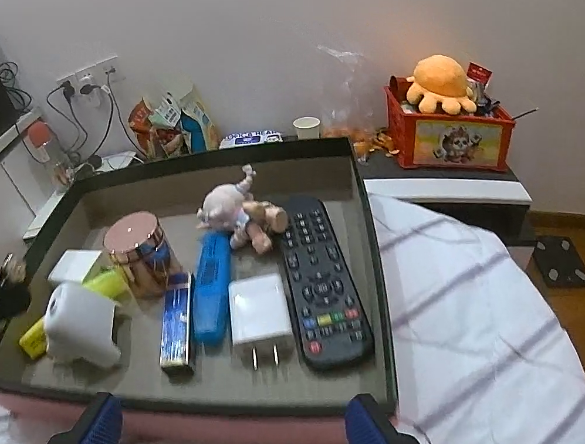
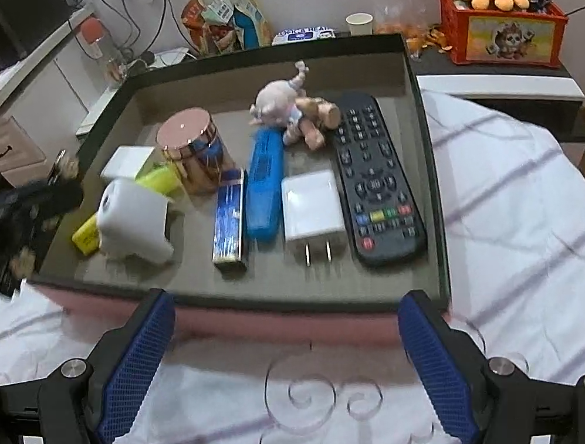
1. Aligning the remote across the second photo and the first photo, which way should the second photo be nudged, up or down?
down
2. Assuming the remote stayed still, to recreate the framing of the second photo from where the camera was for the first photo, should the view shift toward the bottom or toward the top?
toward the bottom
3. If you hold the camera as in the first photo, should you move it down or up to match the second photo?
down
